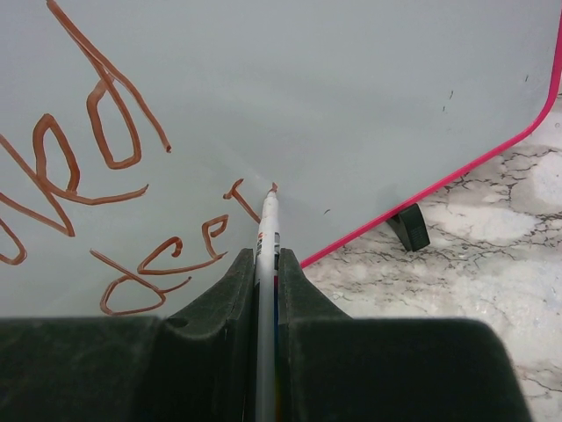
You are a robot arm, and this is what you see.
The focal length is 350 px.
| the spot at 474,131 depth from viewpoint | 0.210 meters |
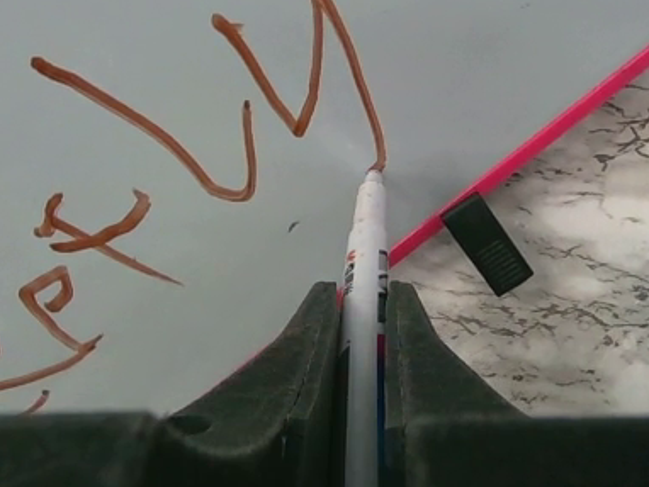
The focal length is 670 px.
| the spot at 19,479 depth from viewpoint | 0.035 meters |
